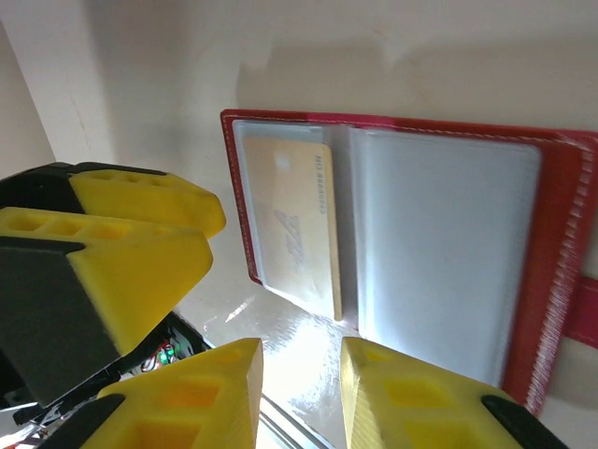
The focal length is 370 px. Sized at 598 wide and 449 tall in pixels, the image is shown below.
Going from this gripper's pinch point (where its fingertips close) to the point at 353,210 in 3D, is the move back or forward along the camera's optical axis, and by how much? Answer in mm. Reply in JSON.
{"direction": "forward", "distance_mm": 51}

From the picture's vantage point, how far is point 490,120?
10.3 centimetres

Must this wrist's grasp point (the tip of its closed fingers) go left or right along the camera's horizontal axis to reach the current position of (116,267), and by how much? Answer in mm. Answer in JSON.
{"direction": "left", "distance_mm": 52}

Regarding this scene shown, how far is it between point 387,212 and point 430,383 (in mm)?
74

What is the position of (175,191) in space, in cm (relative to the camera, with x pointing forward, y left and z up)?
(15.0, 5.0, 1.4)

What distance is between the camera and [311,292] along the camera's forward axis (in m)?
0.18

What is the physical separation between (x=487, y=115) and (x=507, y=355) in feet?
0.25

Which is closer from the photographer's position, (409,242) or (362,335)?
(409,242)

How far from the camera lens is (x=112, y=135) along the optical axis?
0.33m

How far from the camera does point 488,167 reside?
0.10m

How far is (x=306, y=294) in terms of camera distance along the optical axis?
18.1 centimetres

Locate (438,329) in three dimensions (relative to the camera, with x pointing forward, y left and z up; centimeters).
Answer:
(13.6, -5.3, -3.9)

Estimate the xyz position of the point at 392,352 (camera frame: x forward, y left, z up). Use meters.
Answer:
(0.081, -0.021, -0.028)

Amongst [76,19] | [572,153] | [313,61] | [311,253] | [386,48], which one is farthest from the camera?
[76,19]

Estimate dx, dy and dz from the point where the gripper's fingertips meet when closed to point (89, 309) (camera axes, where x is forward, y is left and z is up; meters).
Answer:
(0.008, 0.059, 0.010)

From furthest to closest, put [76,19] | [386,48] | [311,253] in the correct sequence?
[76,19]
[311,253]
[386,48]

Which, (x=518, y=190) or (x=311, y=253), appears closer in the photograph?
(x=518, y=190)

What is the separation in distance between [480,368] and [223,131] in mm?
159

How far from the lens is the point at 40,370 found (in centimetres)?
10.8

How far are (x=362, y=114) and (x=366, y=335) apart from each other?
0.10 meters

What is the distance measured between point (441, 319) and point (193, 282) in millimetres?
89

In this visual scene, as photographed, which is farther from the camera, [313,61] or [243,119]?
[243,119]

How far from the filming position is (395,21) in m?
0.11

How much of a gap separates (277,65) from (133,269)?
10.1 cm

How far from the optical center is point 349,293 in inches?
6.37

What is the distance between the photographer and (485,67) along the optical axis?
9.9 centimetres

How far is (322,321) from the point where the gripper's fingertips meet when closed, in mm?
109
